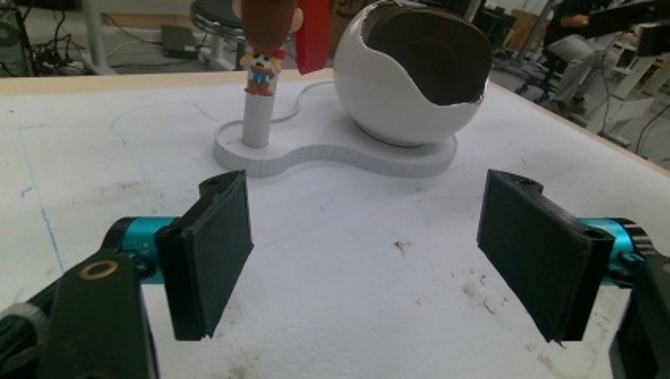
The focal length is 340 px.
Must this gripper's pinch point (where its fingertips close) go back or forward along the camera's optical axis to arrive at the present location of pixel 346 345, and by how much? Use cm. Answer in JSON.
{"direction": "forward", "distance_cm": 5.2}

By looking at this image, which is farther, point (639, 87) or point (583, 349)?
point (639, 87)

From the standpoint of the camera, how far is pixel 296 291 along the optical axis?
182 millimetres

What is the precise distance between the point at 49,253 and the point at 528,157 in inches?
17.67

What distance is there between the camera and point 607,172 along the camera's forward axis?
436 millimetres

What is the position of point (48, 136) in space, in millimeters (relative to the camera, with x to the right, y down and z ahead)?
(-191, -35, 226)

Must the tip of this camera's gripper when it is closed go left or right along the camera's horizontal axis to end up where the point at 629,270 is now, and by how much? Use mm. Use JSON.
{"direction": "right", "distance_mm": 52}

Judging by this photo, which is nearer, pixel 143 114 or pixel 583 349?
pixel 583 349

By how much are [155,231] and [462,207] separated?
25.7 cm

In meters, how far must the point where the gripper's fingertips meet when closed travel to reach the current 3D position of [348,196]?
0.145

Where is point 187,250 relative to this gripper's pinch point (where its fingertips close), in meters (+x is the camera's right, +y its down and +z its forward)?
(-0.039, 0.005, -0.046)

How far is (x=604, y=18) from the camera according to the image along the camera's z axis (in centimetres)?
32.3

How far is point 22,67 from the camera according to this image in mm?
1185

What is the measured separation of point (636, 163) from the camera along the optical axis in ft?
1.631

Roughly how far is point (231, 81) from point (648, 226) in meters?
0.456

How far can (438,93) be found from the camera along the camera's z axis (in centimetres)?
27.5

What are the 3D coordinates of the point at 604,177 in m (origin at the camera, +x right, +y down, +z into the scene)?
(0.333, -0.015, 0.421)

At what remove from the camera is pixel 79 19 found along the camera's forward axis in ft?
6.349

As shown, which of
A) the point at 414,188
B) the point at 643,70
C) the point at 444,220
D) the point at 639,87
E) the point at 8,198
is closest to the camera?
the point at 8,198

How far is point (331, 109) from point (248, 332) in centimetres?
23.6

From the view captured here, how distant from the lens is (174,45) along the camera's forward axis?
1905 millimetres

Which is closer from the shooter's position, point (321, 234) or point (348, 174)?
point (321, 234)

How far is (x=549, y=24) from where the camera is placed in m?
2.889

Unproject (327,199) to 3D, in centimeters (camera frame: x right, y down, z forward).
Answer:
(-0.5, 0.7, 24.9)

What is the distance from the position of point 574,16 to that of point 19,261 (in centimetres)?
347.8

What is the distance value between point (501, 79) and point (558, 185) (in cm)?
350.5

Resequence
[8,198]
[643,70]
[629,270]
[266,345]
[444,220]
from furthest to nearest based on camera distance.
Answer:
[643,70] → [444,220] → [8,198] → [266,345] → [629,270]
